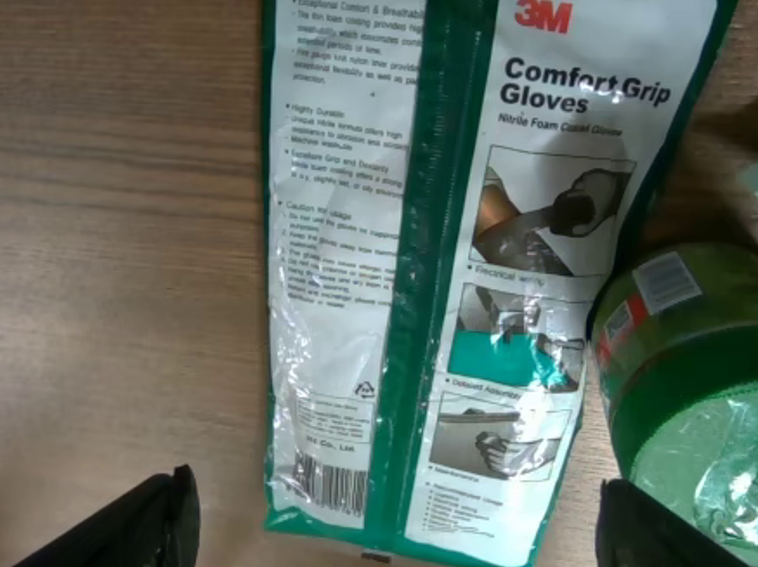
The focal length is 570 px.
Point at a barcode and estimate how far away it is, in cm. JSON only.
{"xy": [663, 280], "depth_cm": 17.2}
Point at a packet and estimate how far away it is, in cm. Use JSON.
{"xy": [476, 113], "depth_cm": 17.4}
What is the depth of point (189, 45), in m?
0.198
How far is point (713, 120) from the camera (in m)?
0.175
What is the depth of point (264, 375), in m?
0.262
